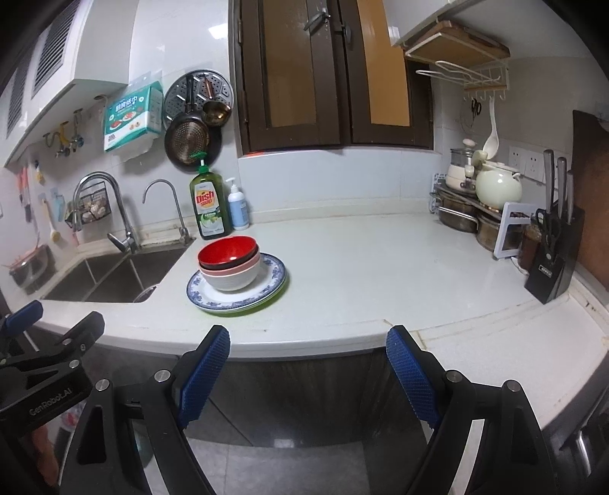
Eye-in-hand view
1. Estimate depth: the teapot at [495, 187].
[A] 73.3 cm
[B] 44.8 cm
B
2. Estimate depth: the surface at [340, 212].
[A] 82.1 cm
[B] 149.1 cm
A
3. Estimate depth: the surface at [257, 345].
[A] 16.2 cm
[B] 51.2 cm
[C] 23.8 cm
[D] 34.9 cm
D
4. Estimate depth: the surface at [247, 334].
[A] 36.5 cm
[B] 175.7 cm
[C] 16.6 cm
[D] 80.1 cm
A
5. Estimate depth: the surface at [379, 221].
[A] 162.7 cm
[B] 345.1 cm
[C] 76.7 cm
C
